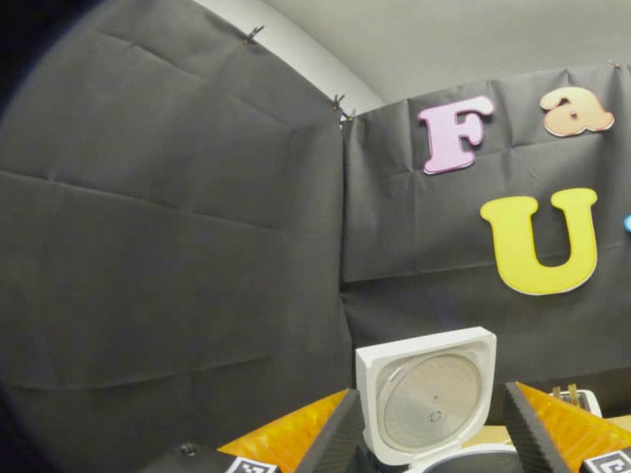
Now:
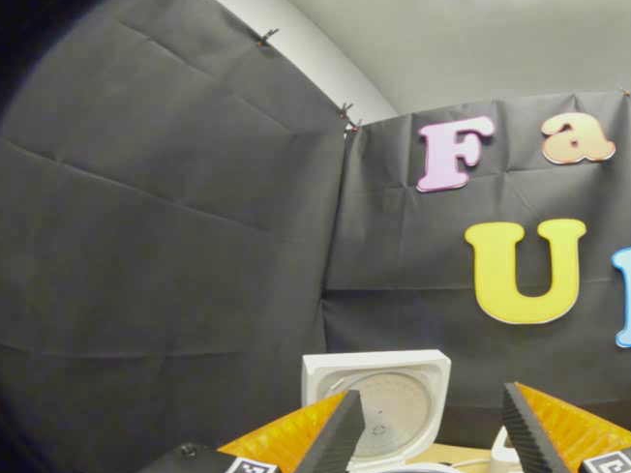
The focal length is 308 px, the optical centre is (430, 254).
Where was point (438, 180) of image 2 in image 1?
[445, 161]
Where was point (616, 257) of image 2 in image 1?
[628, 222]
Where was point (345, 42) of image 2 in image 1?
[321, 35]
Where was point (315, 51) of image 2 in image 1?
[292, 47]
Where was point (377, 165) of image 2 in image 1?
[380, 153]
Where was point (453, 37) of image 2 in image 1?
[431, 20]
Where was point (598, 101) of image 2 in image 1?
[590, 74]
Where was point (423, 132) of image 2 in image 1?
[422, 115]
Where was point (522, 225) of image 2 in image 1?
[535, 198]
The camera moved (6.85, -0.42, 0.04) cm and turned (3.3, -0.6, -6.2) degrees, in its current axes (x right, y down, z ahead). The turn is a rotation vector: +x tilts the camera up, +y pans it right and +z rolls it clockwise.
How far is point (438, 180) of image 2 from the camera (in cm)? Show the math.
In image 1: (445, 161)
Lens distortion: too large to triangulate
Depth ≈ 109.5 cm
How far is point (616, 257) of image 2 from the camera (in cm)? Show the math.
In image 1: (628, 222)
Lens distortion: too large to triangulate
Depth ≈ 77.4 cm
